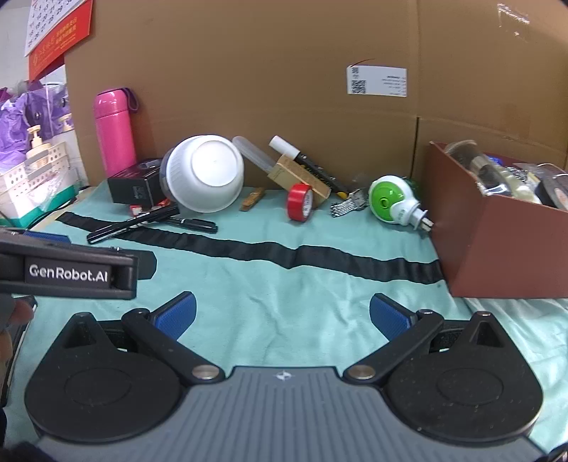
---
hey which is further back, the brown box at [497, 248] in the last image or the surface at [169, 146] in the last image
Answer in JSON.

{"value": "surface at [169, 146] in the last image"}

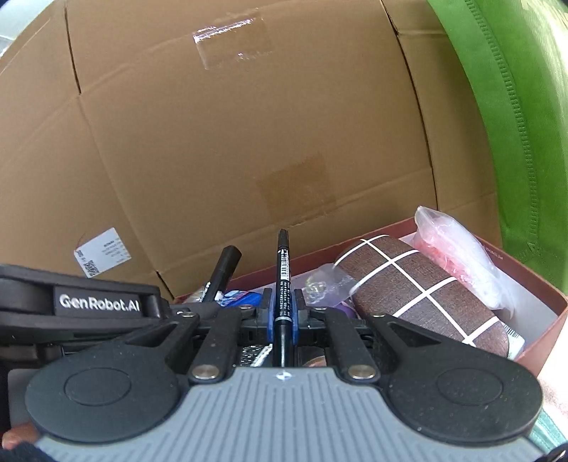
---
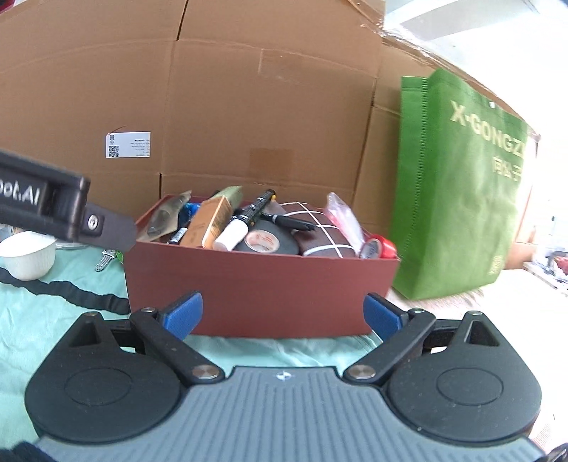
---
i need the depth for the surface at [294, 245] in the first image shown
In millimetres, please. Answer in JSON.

{"value_mm": 291}

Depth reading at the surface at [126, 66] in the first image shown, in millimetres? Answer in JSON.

{"value_mm": 332}

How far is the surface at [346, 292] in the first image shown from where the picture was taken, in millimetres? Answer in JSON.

{"value_mm": 227}

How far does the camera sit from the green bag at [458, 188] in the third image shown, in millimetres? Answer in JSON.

{"value_mm": 387}

